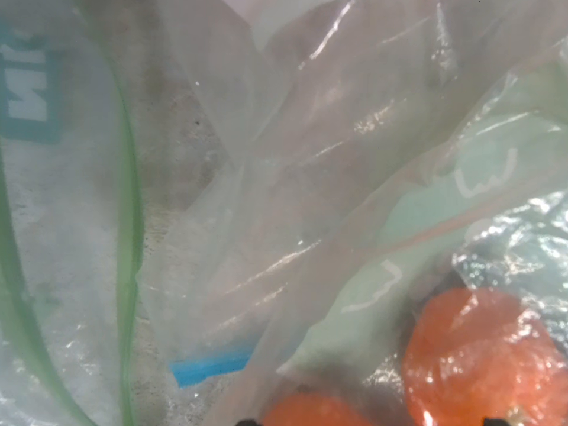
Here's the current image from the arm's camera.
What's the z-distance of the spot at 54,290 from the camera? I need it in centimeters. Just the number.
19
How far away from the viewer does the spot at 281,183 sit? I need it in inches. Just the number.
7
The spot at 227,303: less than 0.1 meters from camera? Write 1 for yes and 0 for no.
0
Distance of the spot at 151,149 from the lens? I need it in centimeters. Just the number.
17
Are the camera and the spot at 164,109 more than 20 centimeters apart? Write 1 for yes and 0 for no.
0
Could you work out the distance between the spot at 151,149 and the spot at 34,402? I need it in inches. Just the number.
4
